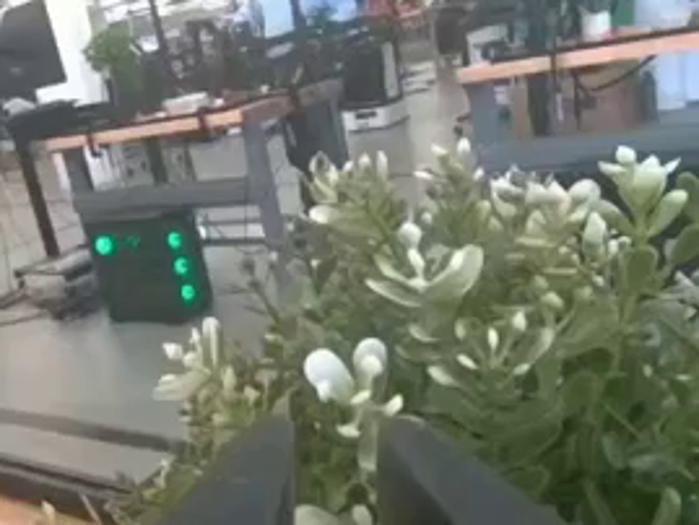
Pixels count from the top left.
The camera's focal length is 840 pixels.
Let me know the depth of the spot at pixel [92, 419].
8.9 ft
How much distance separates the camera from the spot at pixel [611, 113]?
10.6 ft
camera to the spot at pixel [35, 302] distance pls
13.8 ft
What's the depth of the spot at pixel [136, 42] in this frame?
12.2 ft
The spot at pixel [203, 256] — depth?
11.8 ft
